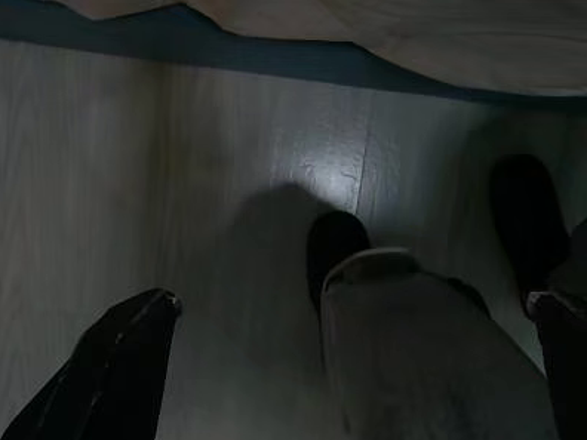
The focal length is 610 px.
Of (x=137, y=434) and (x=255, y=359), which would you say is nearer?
(x=137, y=434)

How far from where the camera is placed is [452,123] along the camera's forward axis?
2.025ft

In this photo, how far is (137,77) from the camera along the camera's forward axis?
1.998ft

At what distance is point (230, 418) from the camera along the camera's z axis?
2.084ft

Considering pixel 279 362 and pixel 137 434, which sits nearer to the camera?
pixel 137 434

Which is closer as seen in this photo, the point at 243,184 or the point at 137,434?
the point at 137,434

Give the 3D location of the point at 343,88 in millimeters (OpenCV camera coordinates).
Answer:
(50, -132, 613)

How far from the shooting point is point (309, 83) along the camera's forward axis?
0.61 meters

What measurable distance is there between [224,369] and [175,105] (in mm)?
276

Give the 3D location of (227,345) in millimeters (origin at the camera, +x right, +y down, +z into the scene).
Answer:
(-69, 132, 630)

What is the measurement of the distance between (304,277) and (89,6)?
35.4 cm

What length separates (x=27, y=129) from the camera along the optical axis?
1.999 ft

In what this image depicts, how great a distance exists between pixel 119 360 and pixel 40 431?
14 millimetres

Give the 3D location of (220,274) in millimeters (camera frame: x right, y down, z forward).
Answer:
(-76, 57, 626)

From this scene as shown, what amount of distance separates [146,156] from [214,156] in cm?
6.8

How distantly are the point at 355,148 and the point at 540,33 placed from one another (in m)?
0.34

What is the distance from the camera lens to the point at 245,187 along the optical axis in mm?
620

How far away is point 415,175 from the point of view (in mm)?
621

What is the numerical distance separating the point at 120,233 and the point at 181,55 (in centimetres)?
19.0

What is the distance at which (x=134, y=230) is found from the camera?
621 mm

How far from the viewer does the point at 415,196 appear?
623mm
